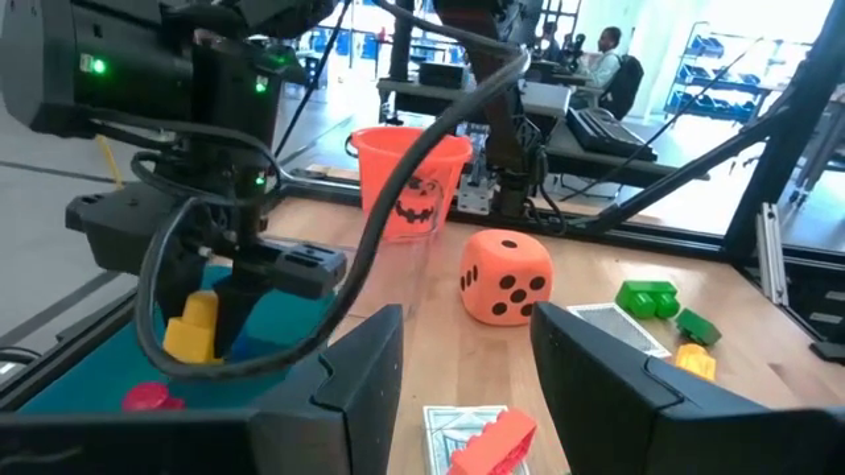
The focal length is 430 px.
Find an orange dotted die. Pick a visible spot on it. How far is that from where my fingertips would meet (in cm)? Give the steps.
Where the fingertips would meet: pixel (465, 316), depth ≈ 11.0 cm
Orange dotted die: pixel (506, 261), depth ≈ 42.5 cm
Ahead = object depth − fingertip depth = 42.5 − 11.0 = 31.5 cm
Right of the fingertips ≈ 7.0 cm
Down from the fingertips ≈ 0.1 cm
Total distance = √(ahead² + right² + down²) = √(31.5² + 7.0² + 0.1²) = 32.3 cm
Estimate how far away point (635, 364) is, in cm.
7.0
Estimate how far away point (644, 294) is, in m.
0.498
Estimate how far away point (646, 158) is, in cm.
90.5
